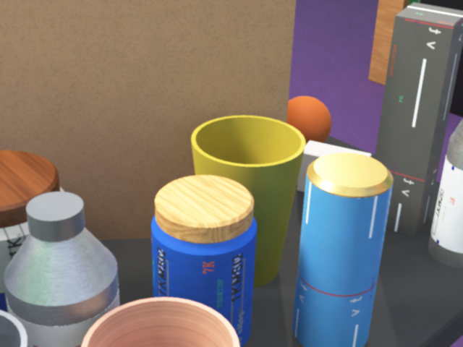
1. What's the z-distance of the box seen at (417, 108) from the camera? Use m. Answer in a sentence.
Its depth is about 0.575 m.
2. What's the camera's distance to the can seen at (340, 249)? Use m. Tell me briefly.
0.447 m from the camera.
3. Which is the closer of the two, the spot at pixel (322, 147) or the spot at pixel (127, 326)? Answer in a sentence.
The spot at pixel (127, 326) is nearer.
